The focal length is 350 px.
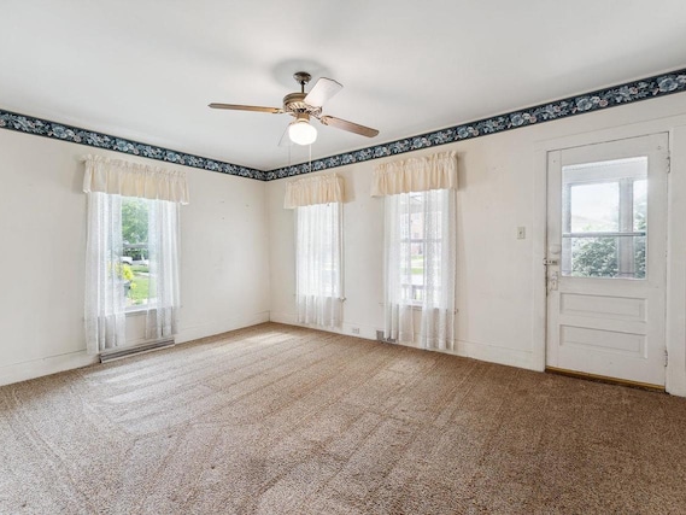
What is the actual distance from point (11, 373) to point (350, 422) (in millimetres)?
3102

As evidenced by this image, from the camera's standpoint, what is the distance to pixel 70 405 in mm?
2736

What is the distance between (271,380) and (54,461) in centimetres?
146

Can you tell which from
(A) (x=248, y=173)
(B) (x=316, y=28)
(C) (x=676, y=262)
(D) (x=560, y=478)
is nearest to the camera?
(D) (x=560, y=478)

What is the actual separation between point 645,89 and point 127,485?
170 inches

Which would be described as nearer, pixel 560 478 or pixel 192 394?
pixel 560 478

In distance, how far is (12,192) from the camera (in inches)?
127

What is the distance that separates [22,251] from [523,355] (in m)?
4.69

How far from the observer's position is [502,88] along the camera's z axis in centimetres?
276

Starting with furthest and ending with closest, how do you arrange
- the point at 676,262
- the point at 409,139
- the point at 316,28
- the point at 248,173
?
the point at 248,173 → the point at 409,139 → the point at 676,262 → the point at 316,28

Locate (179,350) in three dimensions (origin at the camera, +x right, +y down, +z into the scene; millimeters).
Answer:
(-1864, 1061, 4062)

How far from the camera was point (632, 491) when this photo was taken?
164 cm

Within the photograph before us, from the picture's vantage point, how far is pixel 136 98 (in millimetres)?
2964

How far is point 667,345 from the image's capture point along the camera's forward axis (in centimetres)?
253

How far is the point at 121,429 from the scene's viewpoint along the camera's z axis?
236 cm

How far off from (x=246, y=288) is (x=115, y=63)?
325 centimetres

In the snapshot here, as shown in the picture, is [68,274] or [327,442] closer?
[327,442]

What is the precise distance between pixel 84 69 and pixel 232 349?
2874mm

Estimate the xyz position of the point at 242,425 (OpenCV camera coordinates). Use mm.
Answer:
(-671, 1134, 2382)

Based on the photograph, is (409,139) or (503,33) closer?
(503,33)

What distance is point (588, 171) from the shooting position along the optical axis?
2.84m

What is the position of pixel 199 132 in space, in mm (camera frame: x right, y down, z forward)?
(-1509, -1329, 3748)

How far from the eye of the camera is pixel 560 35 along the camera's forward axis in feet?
6.83
